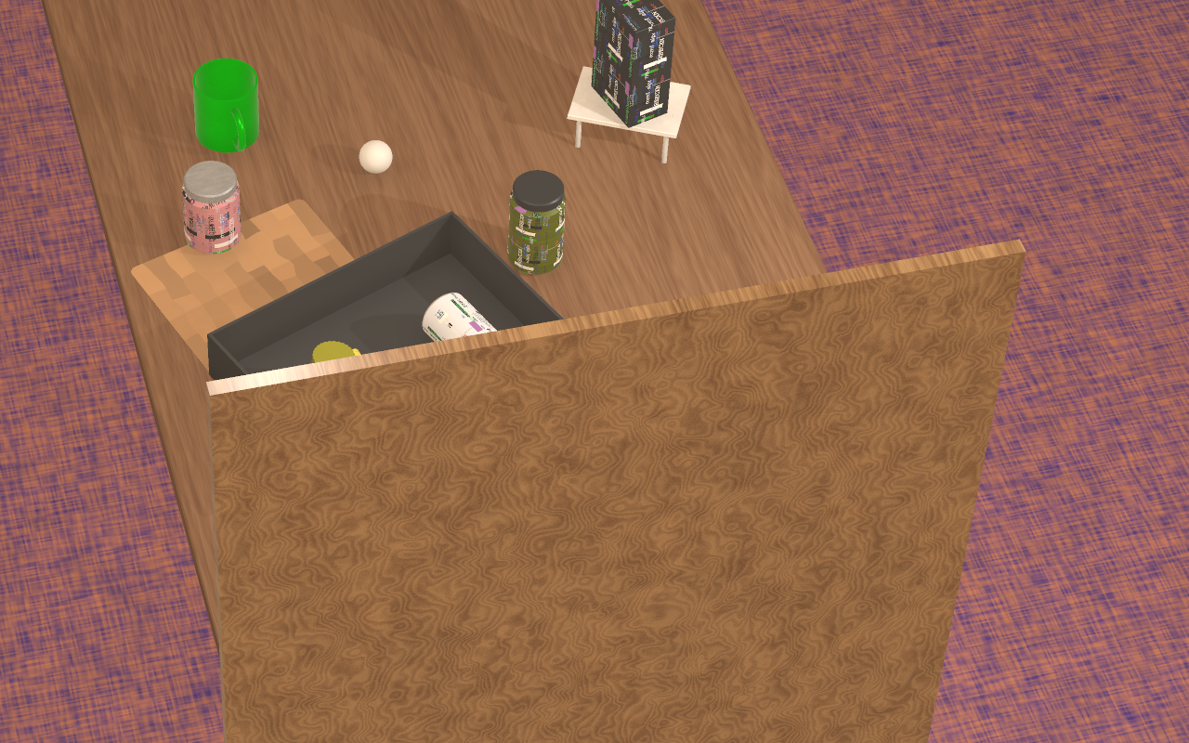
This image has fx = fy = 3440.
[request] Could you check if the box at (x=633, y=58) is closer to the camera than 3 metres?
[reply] No.
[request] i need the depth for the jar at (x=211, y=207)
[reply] Approx. 4.42 metres.
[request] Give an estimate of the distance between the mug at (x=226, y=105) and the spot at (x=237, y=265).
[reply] Approx. 0.23 metres.
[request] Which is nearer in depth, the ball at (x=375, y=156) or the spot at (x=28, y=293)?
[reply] The ball at (x=375, y=156).
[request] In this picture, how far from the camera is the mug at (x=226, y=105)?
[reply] Approx. 4.56 metres.
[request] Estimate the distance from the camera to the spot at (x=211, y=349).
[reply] Approx. 4.30 metres.
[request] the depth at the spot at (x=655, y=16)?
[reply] Approx. 4.50 metres.
